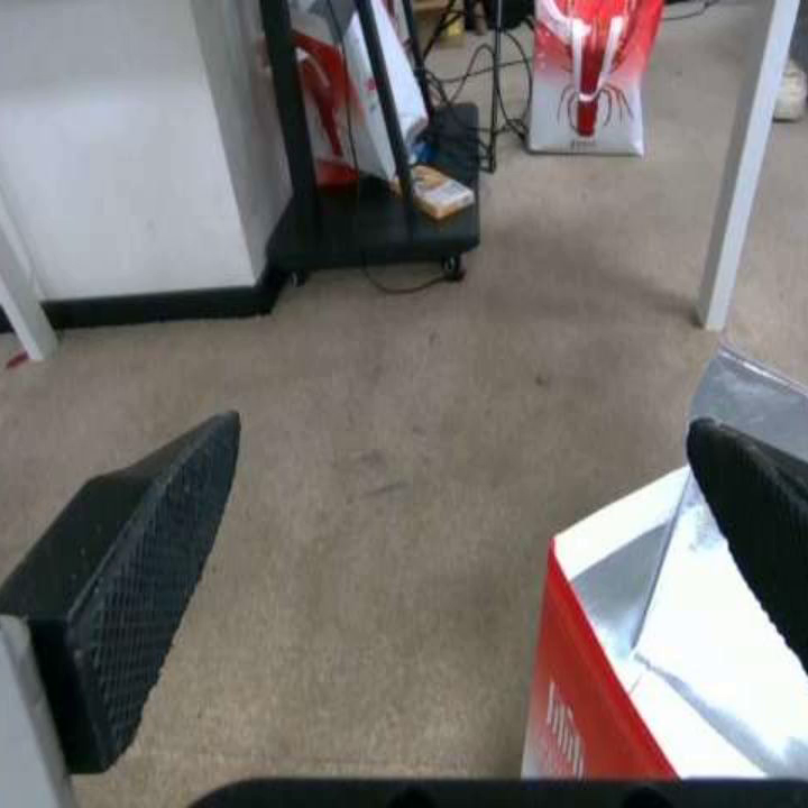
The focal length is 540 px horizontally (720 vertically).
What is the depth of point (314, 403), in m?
0.852
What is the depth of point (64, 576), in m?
0.071
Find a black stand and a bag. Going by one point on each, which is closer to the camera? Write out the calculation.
Black stand: at (329, 228), depth ≈ 107.3 cm
Bag: at (594, 43), depth ≈ 125.3 cm
Depths: 107.3 < 125.3
Closer to the camera: black stand
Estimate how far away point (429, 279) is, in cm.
105.9
